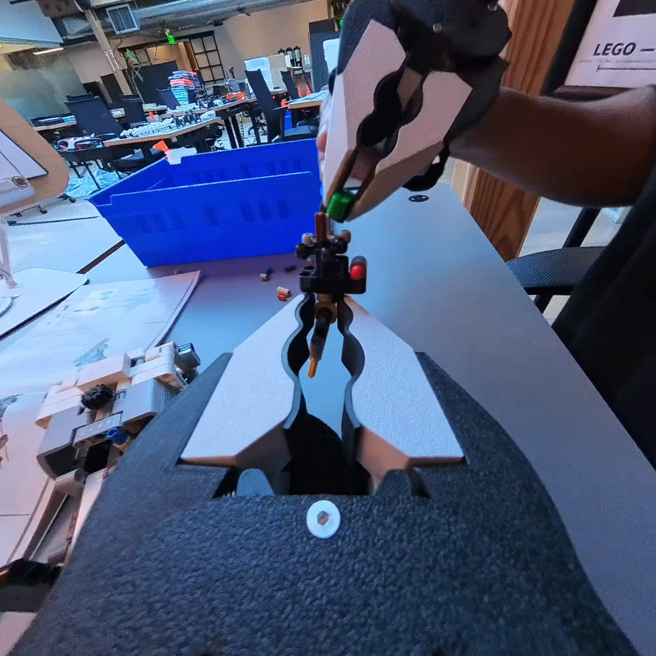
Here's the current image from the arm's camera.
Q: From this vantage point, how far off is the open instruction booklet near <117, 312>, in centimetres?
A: Depth: 32.6 centimetres.
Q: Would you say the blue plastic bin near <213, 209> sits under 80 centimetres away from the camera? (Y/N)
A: Y
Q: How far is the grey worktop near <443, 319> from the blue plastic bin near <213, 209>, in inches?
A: ~11.8 inches
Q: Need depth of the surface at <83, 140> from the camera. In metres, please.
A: 2.240 metres or so.
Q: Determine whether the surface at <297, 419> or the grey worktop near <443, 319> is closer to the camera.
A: That would be the surface at <297, 419>.
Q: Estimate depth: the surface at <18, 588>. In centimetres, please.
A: It's about 9.6 centimetres away.
